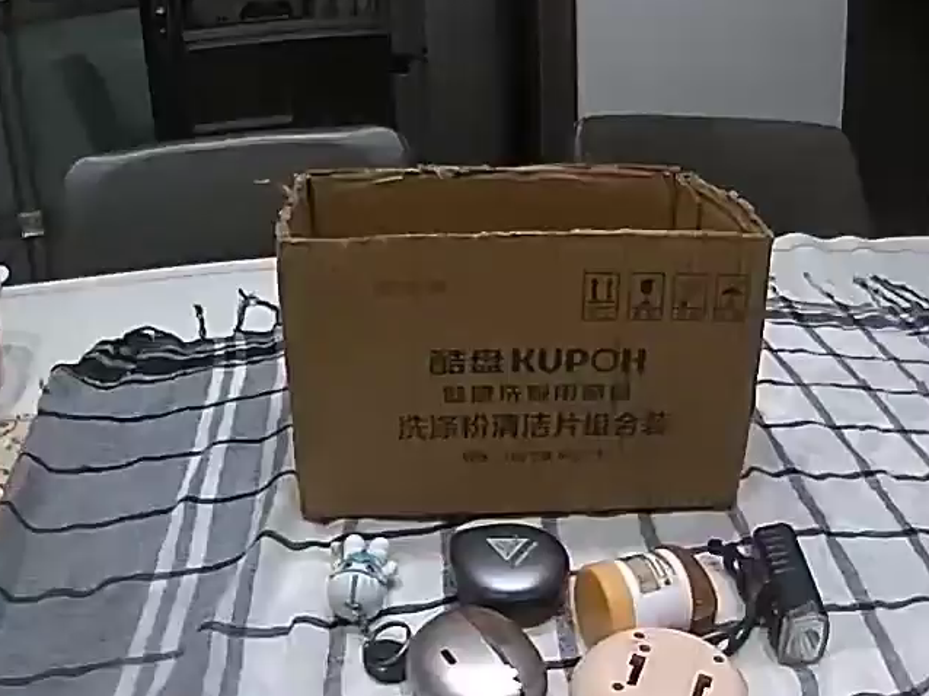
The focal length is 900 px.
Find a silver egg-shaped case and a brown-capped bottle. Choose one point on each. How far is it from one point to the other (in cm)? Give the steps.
Silver egg-shaped case: at (482, 686), depth ≈ 32.3 cm
Brown-capped bottle: at (650, 593), depth ≈ 34.4 cm
Offset in the image plane ≈ 7.8 cm
Depth offset = 34.4 - 32.3 = 2.1 cm
Distance = sqrt(offset in the image plane^2 + depth offset^2) = sqrt(7.8^2 + 2.1^2) = 8.1 cm
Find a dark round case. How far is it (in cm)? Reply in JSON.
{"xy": [507, 564], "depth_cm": 38.2}
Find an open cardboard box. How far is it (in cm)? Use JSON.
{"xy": [522, 347], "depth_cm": 40.0}
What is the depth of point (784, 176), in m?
0.864
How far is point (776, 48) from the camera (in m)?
1.459
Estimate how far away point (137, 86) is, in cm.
160.0
